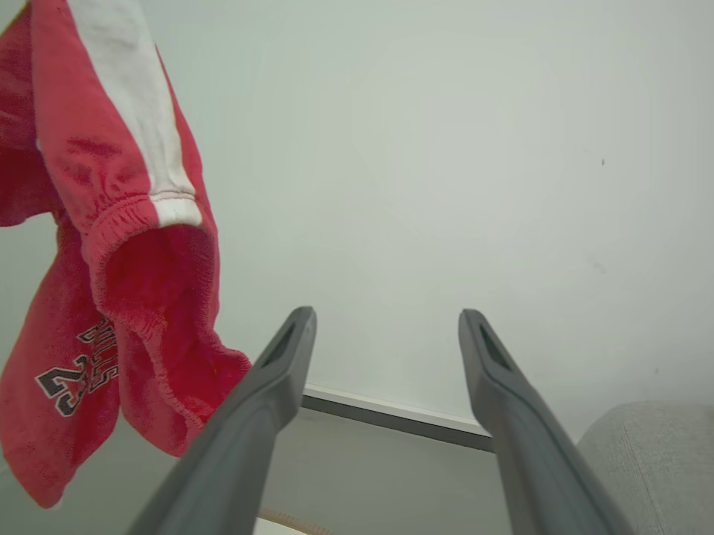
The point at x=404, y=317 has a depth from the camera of 29.2 in.
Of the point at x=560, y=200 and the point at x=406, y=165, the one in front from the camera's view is the point at x=560, y=200.
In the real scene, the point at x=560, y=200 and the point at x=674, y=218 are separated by 6.8 in, point to point.
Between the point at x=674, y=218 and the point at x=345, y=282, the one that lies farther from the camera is the point at x=345, y=282.
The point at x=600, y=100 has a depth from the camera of 20.4 in.
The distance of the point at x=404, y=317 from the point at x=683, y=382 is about 20.6 in.
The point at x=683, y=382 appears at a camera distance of 22.1 in.
